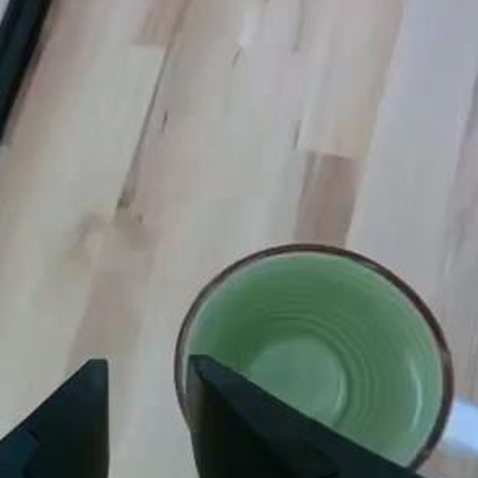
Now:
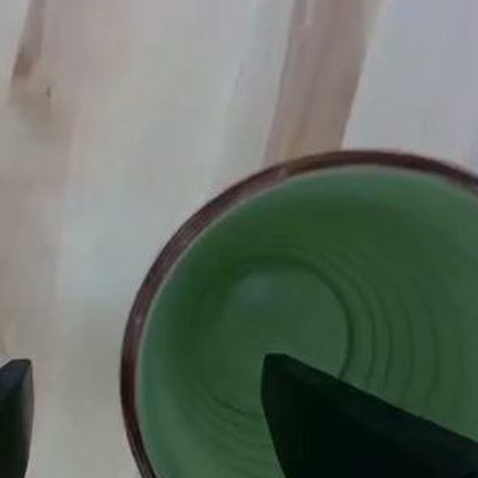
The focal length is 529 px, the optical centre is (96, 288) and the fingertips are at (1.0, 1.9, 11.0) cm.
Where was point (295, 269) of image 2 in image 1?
[308, 335]
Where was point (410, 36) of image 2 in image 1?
[388, 185]
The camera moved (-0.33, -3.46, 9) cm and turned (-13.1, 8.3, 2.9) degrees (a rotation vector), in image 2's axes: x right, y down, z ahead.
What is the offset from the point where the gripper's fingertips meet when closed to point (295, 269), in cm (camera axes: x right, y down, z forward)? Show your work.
Same point in image 1: (308, 335)
Lens distortion: small
With the camera's turn undone = (308, 335) rotated by (13.1, -8.3, -2.9) degrees = (223, 205)
Disparity in x = 223 - 295 = -72 px
Pixels from centre = 223 - 96 = 127 px
Depth = (focal length · move right - pixels from centre · move ahead) / disparity = (529 · (-0.33) - 127 · 9) / (-72) = (-174.57 - 1143) / (-72) = -1317.57 / (-72) = 18.3 cm
Right of the camera = (x - centre x) · depth / focal length = (295 - 96) · 18.3 / 529 = 6.9 cm
Down from the camera = (y - centre y) · depth / focal length = (269 - 288) · 18.3 / 529 = -0.7 cm
Offset = (right, down, depth) - fingertips = (6.9, -0.7, 18.3) - (1.0, 1.9, 11.0) = (5.9, -2.6, 7.3) cm
If I closed now, would that point be between the fingertips? no
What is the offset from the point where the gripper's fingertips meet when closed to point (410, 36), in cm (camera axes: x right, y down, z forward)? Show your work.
Same point in image 1: (388, 185)
Lens distortion: small
With the camera's turn undone = (388, 185) rotated by (13.1, -8.3, -2.9) degrees = (304, 50)
Disparity in x = 304 - 410 = -106 px
Pixels from centre = 304 - 96 = 208 px
Depth = (focal length · move right - pixels from centre · move ahead) / disparity = (529 · (-0.33) - 208 · 9) / (-106) = (-174.57 - 1872) / (-106) = -2046.57 / (-106) = 19.3 cm
Right of the camera ≈ 11.7 cm
Down from the camera ≈ -9.3 cm
Offset = (right, down, depth) - fingertips = (11.7, -9.3, 19.3) - (1.0, 1.9, 11.0) = (10.7, -11.2, 8.3) cm
If I closed now, would that point be between the fingertips? no
